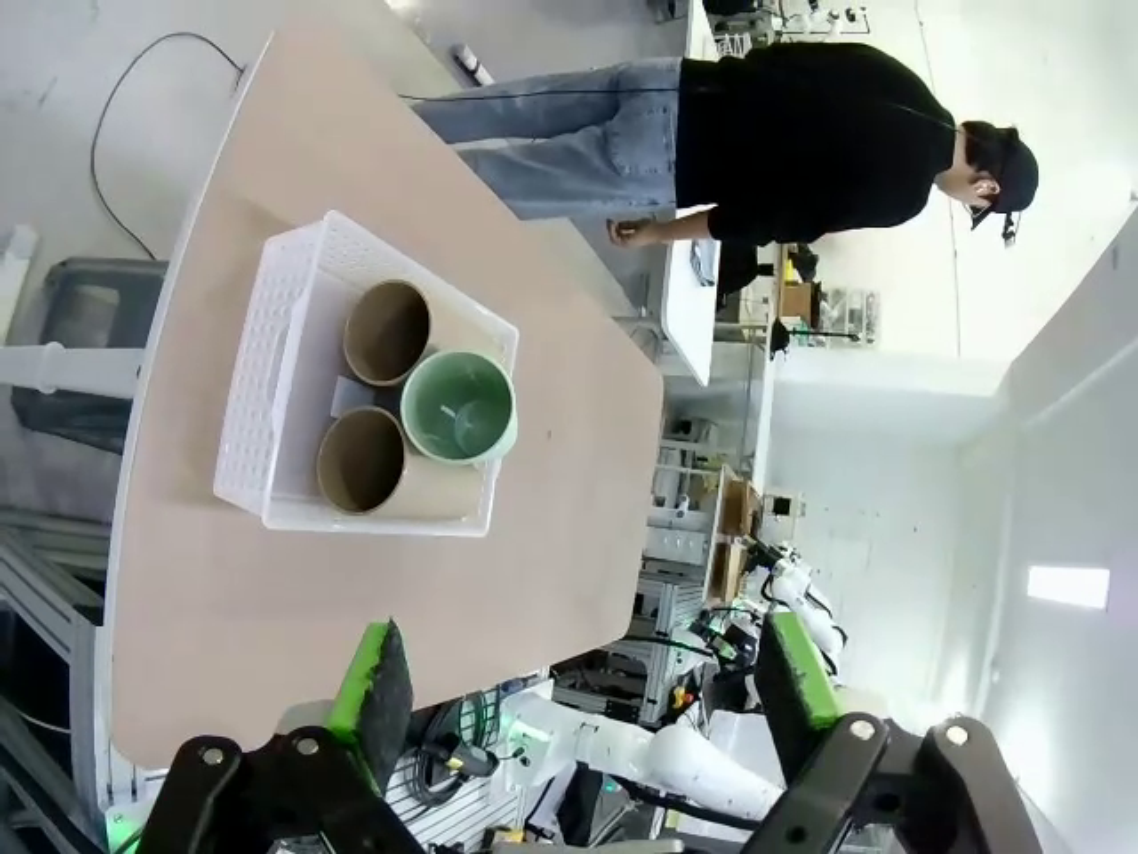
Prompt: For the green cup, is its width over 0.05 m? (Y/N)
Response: Y.

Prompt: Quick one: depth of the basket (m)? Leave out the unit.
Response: 0.410

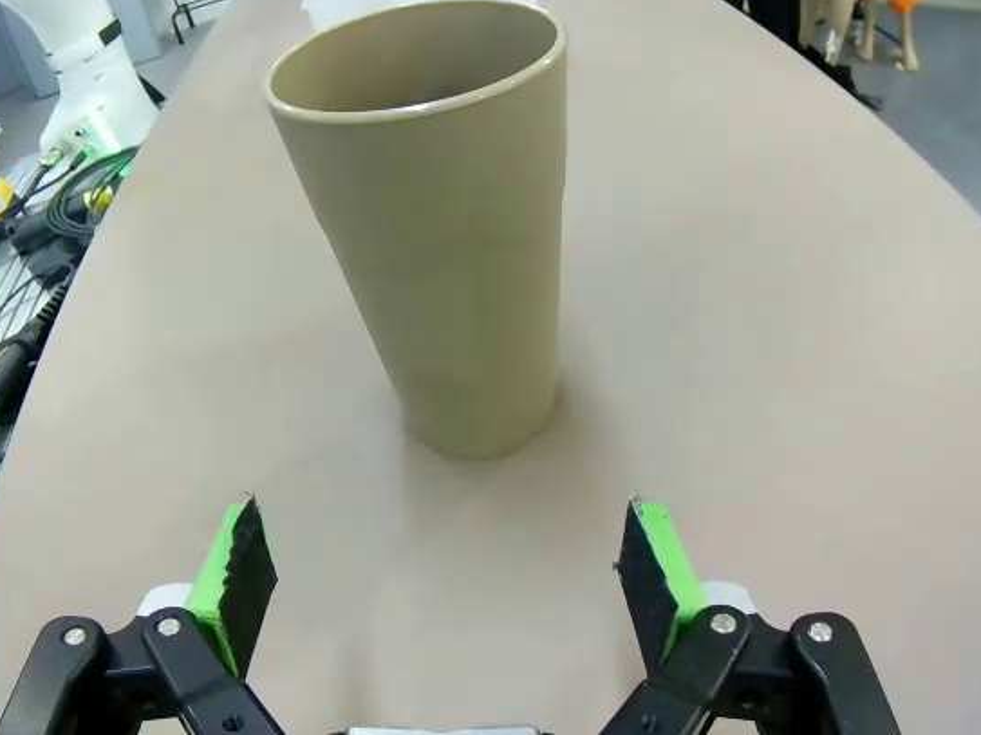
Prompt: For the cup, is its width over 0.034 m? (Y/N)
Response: Y.

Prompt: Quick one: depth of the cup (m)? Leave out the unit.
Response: 0.167

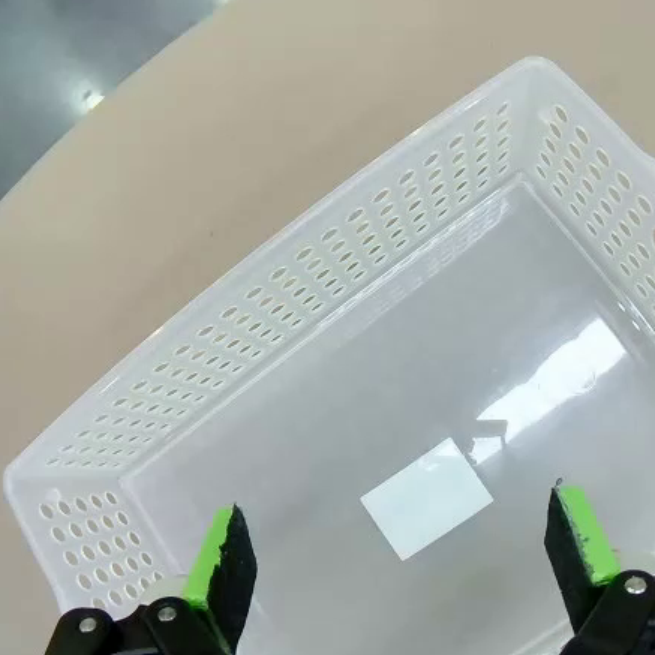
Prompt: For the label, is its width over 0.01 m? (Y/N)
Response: Y.

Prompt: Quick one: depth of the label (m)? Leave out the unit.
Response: 0.237

